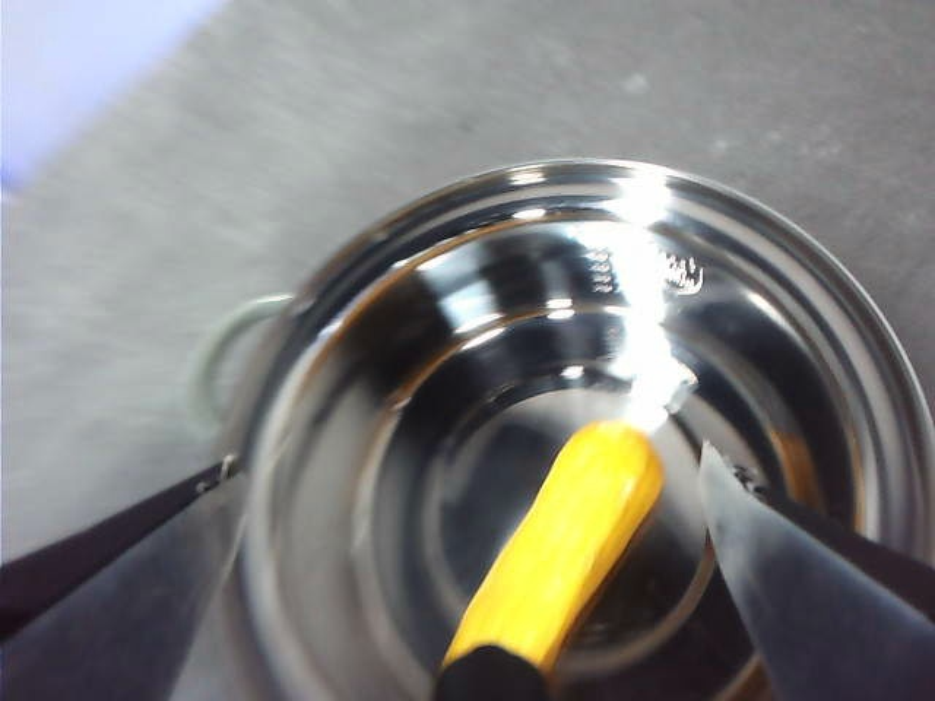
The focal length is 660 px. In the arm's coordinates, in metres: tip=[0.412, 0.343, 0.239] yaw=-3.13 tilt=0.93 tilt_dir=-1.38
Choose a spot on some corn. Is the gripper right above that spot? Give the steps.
Corn: at (563, 545)
Spot straight below the gripper: (552, 592)
Offset right in the image: about 0.005 m
Offset up in the image: about 0.017 m
Image right, in the arm's axes = (cos(yaw), sin(yaw)) = (cos(-3.13), sin(-3.13)) = (-1.000, -0.012)
Image up, in the arm's axes = (-sin(yaw), cos(yaw)) = (0.012, -1.000)
Move = offset right * image right + offset up * image up = 0.005 * (-1.000, -0.012) + 0.017 * (0.012, -1.000) = (-0.005, -0.017) m
Target = tip + move = (0.412, 0.343) + (-0.005, -0.017) = (0.407, 0.326) m
Distance to move = sqrt((-0.005)^2 + (-0.017)^2) = 0.018 m
Lined up (within 0.02 m)? 0.018 < 0.02, so yes
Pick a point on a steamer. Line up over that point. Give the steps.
Steamer: at (497, 424)
Spot straight below the gripper: (552, 592)
Offset right in the image: about -0.029 m
Offset up in the image: about 0.089 m
Image right, in the arm's axes = (cos(yaw), sin(yaw)) = (cos(-3.13), sin(-3.13)) = (-1.000, -0.012)
Image up, in the arm's axes = (-sin(yaw), cos(yaw)) = (0.012, -1.000)
Move = offset right * image right + offset up * image up = -0.029 * (-1.000, -0.012) + 0.089 * (0.012, -1.000) = (0.030, -0.089) m
Target = tip + move = (0.412, 0.343) + (0.030, -0.089) = (0.442, 0.254) m
Distance to move = sqrt(0.030^2 + (-0.089)^2) = 0.094 m
Lined up before the move (within 0.02 m)? 0.094 >= 0.02, so no
